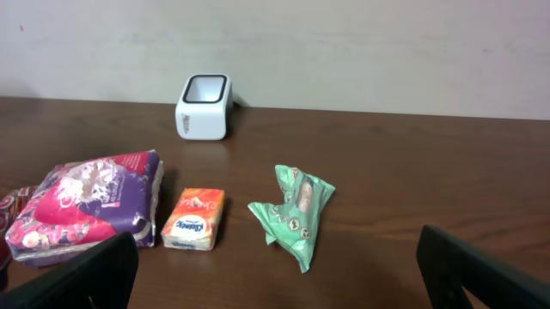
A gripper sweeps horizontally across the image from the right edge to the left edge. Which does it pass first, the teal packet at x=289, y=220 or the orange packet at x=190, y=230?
the teal packet
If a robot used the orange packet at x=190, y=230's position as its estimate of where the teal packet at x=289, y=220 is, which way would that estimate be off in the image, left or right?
left
